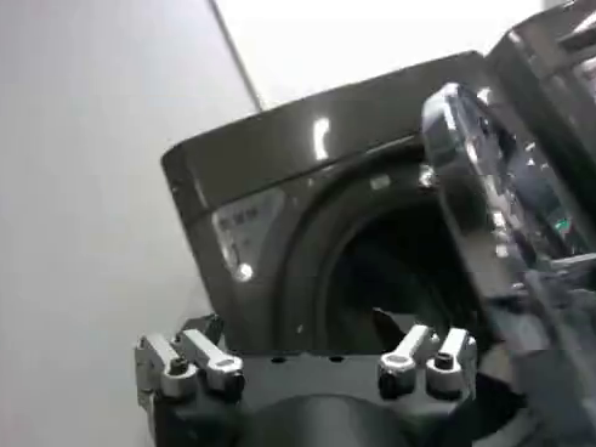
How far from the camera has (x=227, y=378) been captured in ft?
0.45

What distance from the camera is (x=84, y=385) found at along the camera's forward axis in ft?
4.01

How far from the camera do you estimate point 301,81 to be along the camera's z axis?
5.923ft

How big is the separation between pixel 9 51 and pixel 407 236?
1.77 meters

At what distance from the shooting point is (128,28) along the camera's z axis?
5.642 ft

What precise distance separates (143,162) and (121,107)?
0.27 meters

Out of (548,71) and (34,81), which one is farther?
(34,81)

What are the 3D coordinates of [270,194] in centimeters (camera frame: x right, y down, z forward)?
(-4.6, -4.6, 65.8)

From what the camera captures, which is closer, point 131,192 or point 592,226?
point 592,226

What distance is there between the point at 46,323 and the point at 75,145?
2.185 feet

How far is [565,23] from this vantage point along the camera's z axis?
88.4 centimetres

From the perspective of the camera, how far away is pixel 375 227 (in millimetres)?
685

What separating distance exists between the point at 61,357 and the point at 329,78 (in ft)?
5.00

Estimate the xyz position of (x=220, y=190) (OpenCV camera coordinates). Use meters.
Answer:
(-0.127, -0.054, 0.652)

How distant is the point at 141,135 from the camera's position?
1.55 meters

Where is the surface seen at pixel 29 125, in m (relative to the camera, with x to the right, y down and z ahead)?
(-1.025, -0.373, 1.489)

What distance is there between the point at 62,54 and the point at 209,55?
600 mm

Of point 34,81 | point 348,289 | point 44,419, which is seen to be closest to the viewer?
point 348,289

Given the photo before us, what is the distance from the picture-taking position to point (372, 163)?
0.69 meters

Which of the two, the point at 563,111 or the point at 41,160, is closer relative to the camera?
the point at 563,111

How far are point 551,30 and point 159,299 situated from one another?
1304 millimetres

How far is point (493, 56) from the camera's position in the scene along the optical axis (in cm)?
89.1

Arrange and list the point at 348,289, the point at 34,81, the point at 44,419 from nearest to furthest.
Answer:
1. the point at 348,289
2. the point at 44,419
3. the point at 34,81
